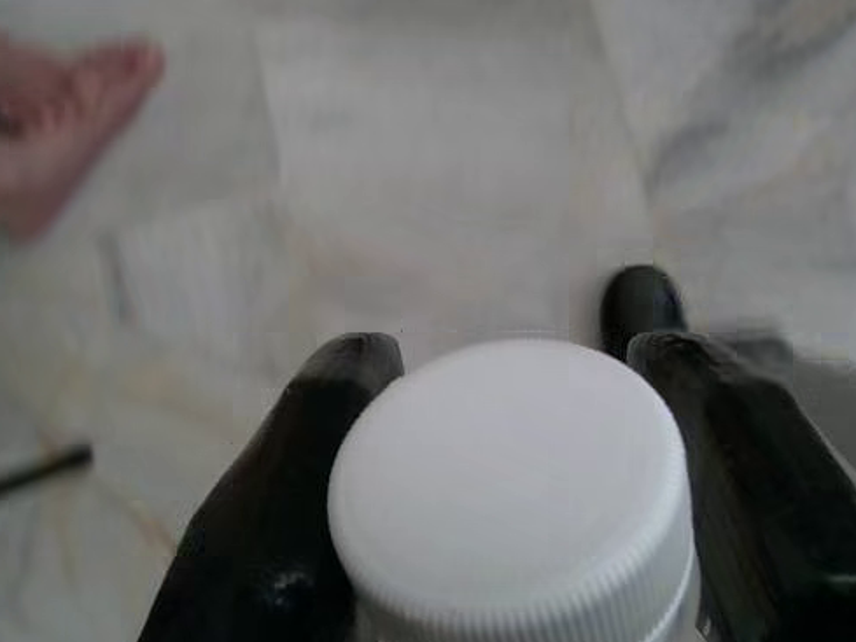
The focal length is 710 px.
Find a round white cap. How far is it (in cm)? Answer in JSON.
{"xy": [508, 501], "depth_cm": 6.0}
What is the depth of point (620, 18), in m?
0.643
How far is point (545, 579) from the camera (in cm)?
5.5
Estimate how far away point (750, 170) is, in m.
0.616
